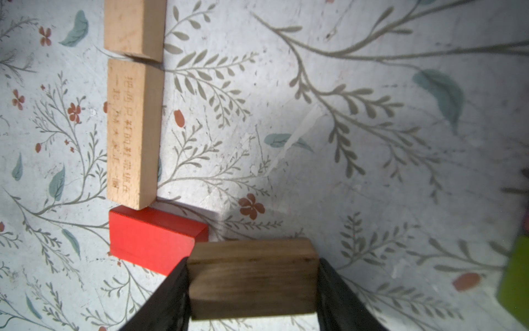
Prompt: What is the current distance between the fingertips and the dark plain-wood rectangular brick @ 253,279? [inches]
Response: 0.7 in

